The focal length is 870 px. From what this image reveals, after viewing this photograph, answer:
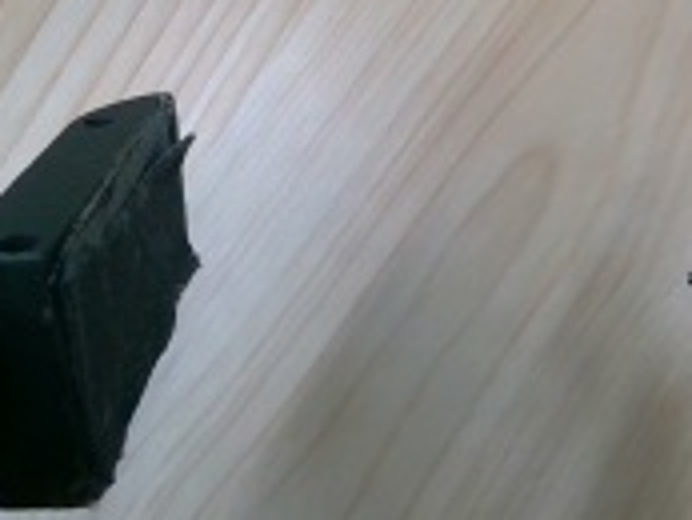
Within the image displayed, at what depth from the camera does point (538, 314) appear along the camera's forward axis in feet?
0.407

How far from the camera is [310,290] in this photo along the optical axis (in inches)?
5.16

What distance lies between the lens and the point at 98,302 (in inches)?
3.20

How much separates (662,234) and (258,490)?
0.222ft

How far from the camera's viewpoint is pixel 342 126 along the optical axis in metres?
0.139

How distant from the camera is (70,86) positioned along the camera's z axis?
0.151m

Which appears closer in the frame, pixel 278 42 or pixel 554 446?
pixel 554 446

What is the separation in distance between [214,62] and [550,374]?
7.6 centimetres

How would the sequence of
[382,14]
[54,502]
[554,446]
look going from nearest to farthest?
[54,502]
[554,446]
[382,14]

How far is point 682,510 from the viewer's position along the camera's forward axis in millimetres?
112

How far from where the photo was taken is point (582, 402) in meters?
0.119

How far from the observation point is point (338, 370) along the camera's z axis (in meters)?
0.126

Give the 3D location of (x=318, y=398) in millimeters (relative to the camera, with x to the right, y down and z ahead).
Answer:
(-4, 19, 125)

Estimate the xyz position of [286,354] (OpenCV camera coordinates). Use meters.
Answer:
(-0.009, 0.013, 0.128)

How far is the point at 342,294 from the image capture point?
13.0cm

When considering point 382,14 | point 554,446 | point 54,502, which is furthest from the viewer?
point 382,14

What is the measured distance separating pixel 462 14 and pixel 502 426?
0.068 metres

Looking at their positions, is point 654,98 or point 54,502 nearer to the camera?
point 54,502

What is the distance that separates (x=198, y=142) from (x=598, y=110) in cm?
6.5

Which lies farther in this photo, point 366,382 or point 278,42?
point 278,42

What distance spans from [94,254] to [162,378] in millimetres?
54

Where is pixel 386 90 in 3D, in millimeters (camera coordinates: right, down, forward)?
(7, -28, 140)
